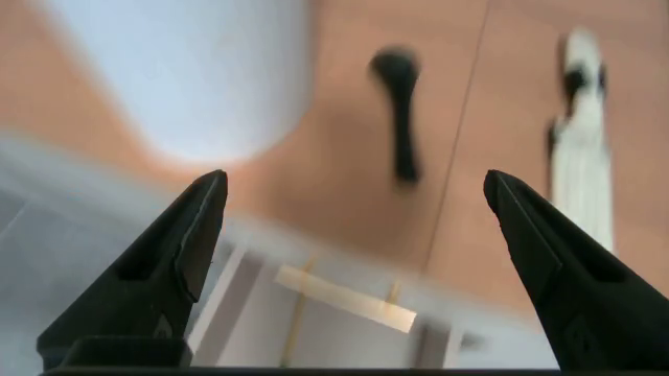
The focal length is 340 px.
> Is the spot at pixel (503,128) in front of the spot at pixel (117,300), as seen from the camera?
nope
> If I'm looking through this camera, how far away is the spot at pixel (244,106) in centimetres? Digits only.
22.5
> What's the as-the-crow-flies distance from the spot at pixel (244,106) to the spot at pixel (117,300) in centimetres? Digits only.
17.5
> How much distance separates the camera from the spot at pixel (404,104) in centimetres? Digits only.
30.5
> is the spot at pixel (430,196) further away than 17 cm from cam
yep
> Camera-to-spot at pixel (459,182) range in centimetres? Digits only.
26.9
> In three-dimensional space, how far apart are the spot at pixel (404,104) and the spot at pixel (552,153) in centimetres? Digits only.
12.9
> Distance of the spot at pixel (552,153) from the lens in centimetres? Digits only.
28.0
